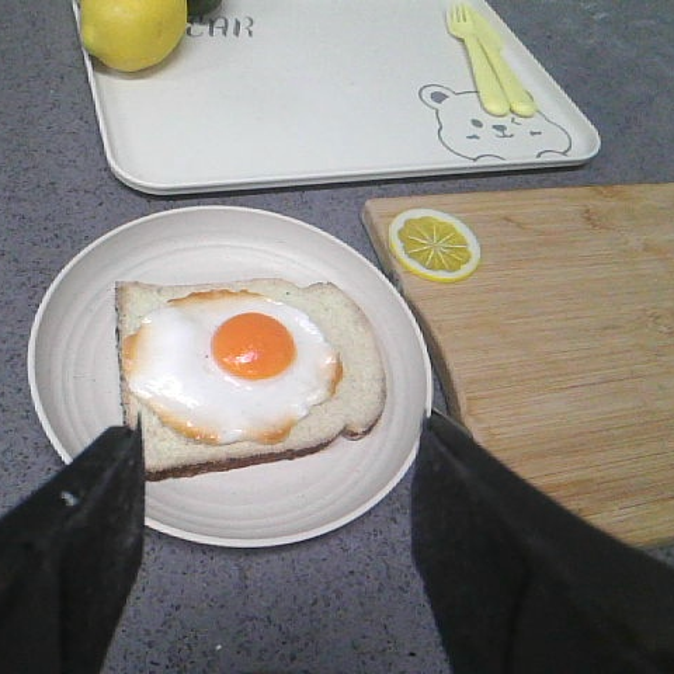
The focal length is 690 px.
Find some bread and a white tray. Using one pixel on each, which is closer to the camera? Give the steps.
Bread: at (348, 414), depth ≈ 33.9 cm
White tray: at (280, 91), depth ≈ 52.1 cm
Compare the depths: 33.9 < 52.1
Answer: bread
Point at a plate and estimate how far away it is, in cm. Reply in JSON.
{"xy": [285, 501], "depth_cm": 32.0}
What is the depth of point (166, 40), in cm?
48.7
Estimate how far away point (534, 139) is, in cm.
53.8
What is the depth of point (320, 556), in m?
0.312
